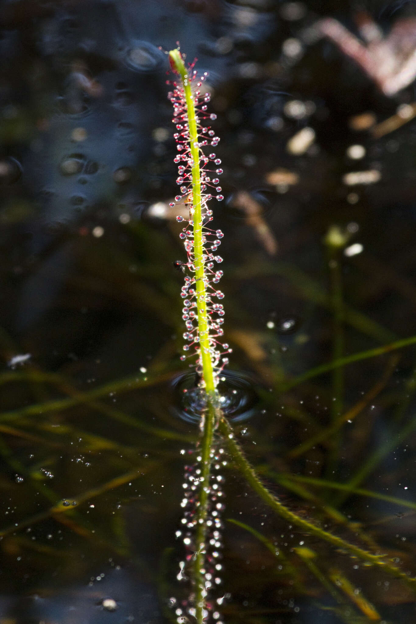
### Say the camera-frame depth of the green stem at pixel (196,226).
~9.8 cm

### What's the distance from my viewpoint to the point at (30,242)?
~13.6 cm

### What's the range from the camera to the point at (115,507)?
~10.5 cm

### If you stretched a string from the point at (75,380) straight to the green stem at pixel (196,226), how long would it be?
~3.3 cm

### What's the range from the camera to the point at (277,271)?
~13.2 cm

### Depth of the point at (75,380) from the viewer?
~11.7 cm

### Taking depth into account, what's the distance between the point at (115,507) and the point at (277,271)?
~4.8 cm

